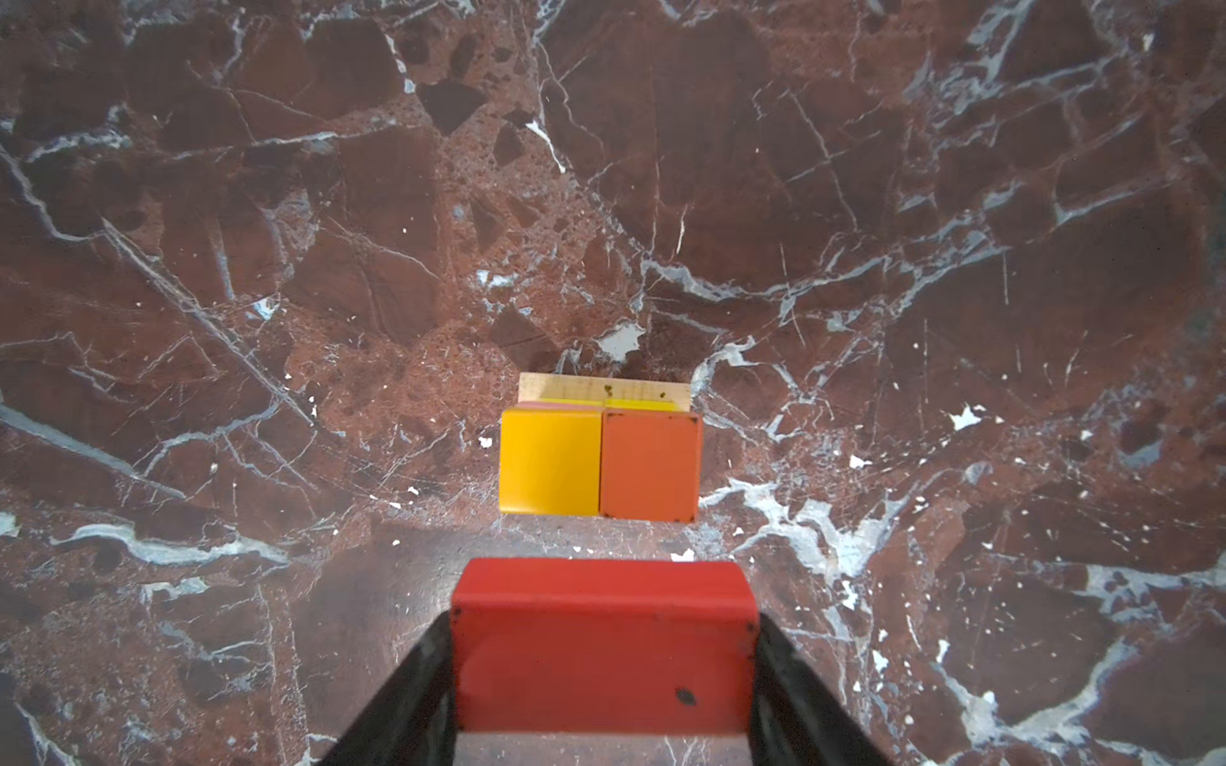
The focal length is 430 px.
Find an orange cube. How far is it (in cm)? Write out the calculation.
Position in the image: (649, 442)
Edge pixels: (648, 519), (652, 411)
Apparent span = √((652 - 648)² + (519 - 411)²) = 108 px
Real span ≈ 3.0 cm
Distance = focal length × real span / apparent span = 430 × 3.0 / 108 = 11.9 cm
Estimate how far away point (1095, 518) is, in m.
0.192
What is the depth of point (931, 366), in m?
0.194
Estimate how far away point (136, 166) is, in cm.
21.2
